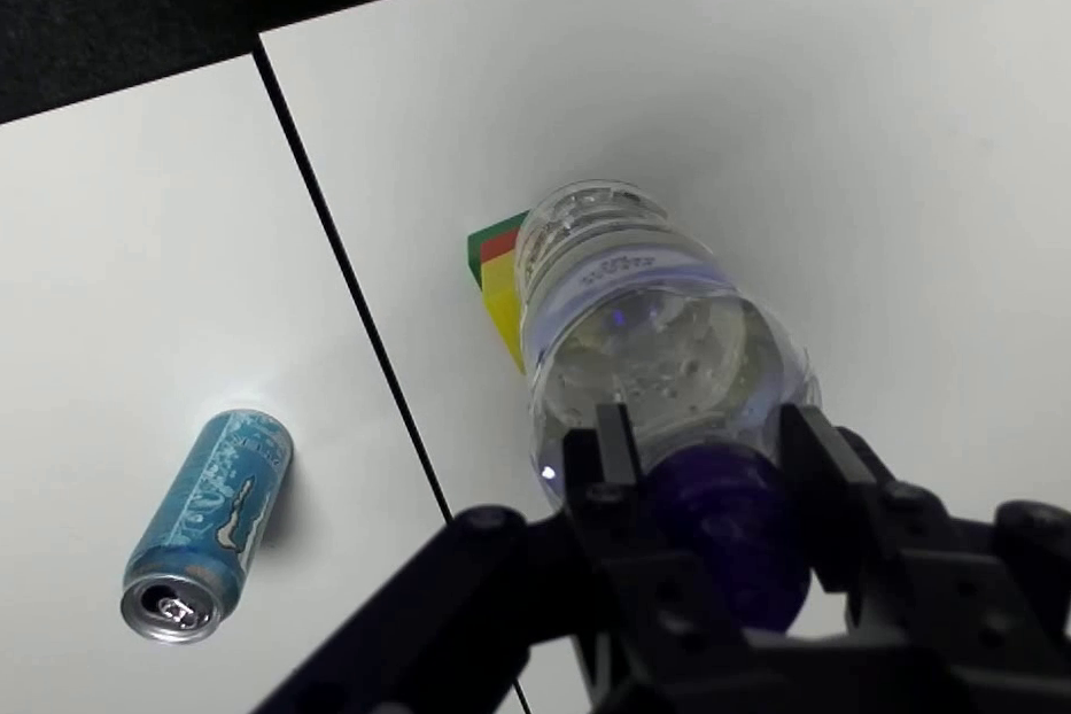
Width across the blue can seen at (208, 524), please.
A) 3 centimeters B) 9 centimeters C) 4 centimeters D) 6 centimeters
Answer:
D) 6 centimeters
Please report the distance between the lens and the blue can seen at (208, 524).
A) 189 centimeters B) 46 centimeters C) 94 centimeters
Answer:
B) 46 centimeters
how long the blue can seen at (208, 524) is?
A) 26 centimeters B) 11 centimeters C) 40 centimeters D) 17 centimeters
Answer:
D) 17 centimeters
